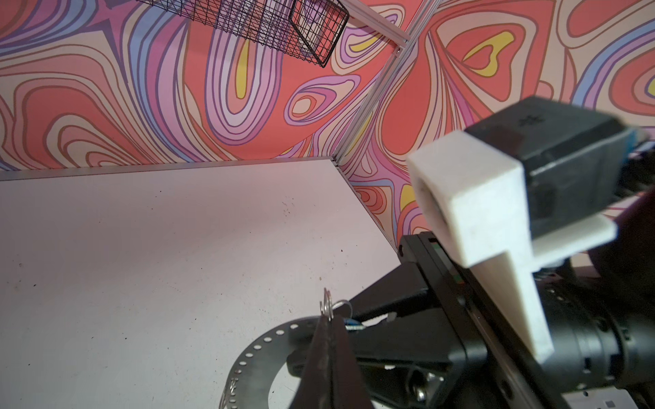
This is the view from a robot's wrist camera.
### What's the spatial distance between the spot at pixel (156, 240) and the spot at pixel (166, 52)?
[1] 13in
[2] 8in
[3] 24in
[1]

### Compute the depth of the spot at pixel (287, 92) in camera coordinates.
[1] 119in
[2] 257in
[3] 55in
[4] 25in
[4]

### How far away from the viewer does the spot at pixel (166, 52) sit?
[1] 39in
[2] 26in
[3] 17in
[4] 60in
[3]

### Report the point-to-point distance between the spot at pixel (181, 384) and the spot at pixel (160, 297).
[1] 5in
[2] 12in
[1]

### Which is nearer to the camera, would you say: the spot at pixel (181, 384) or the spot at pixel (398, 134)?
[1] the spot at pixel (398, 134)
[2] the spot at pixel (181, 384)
[2]

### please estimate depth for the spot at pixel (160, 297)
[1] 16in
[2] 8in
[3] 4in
[1]

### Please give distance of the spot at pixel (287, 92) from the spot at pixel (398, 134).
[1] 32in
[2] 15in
[2]

